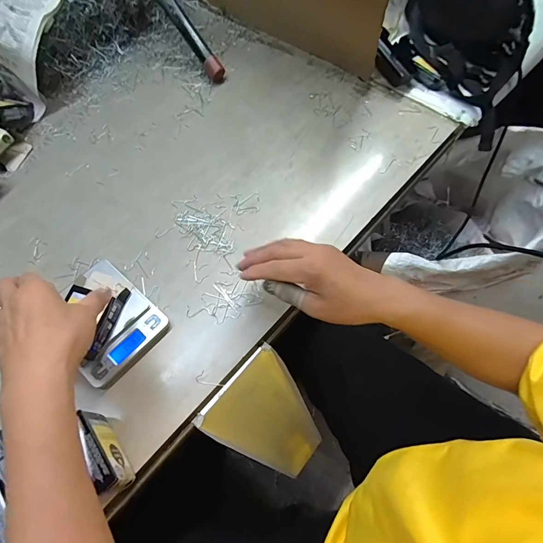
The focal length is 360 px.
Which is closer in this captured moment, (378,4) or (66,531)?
(66,531)

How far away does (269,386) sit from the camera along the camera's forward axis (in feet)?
1.362

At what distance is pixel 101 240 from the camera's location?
465 mm

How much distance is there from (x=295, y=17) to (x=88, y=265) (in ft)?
1.849

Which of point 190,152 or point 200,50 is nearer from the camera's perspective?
point 190,152

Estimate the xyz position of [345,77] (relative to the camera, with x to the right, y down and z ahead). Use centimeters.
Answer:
(12.6, -33.1, 62.9)

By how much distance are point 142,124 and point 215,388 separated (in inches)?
17.27

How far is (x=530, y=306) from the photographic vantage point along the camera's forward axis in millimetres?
1367

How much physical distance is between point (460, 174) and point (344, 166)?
1.389ft

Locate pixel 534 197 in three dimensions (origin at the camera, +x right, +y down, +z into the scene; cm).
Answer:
(51.4, -14.5, 73.8)

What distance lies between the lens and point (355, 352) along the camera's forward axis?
1.562 ft

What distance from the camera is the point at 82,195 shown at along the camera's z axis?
50.0 centimetres

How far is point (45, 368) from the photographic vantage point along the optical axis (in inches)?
9.51

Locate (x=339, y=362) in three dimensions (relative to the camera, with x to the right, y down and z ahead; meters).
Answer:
(0.091, 0.123, 0.485)

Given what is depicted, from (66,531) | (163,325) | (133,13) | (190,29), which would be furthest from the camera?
(133,13)

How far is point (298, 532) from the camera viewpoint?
1.681 feet

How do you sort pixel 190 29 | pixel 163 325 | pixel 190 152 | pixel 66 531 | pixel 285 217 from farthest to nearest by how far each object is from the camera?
pixel 190 29 > pixel 190 152 > pixel 285 217 > pixel 163 325 > pixel 66 531

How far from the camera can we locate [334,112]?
0.587m

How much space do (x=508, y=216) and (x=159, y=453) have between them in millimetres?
834

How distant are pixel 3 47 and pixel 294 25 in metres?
0.480

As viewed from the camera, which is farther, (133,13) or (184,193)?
(133,13)

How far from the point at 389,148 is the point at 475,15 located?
30.6 cm

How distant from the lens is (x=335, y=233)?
1.556 feet
